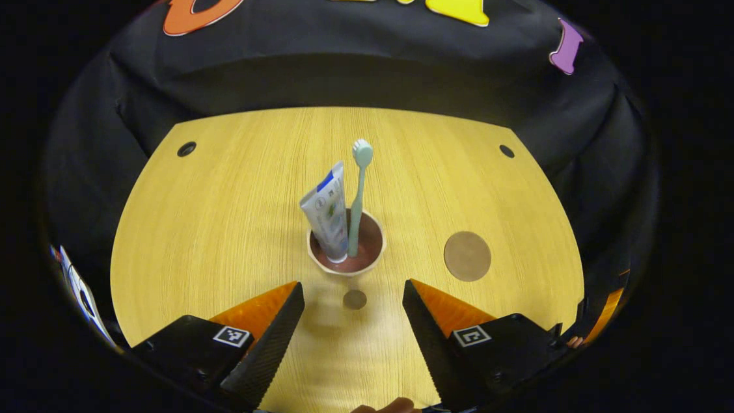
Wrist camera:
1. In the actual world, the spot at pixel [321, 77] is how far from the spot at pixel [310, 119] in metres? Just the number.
0.121
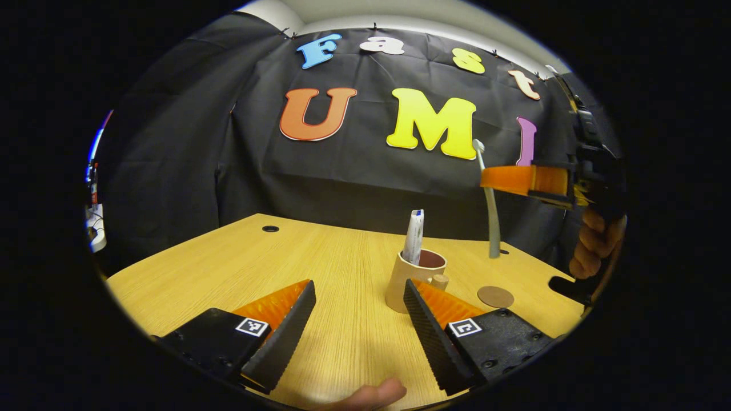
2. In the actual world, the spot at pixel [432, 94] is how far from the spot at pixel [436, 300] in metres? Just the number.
0.734
